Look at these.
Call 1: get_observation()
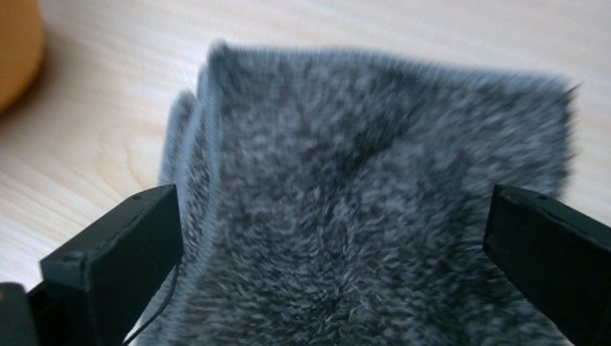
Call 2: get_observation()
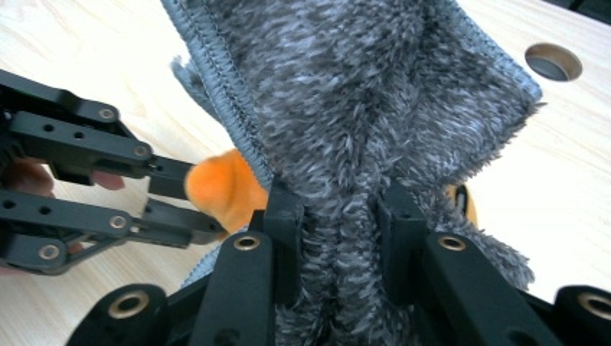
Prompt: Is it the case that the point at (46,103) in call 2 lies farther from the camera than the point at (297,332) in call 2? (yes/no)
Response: Yes

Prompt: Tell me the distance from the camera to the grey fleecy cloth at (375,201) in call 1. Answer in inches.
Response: Approximately 4.3 inches.

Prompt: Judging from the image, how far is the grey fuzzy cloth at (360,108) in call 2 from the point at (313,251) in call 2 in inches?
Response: About 1.5 inches apart.

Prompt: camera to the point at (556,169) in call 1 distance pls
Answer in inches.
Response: 4.1 inches or so.

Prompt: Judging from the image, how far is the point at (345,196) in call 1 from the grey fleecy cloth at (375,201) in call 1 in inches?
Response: The distance is about 0.4 inches.

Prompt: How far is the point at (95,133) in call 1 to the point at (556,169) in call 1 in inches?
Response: That's roughly 7.3 inches.

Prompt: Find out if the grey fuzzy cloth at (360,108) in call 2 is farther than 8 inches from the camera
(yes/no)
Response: No

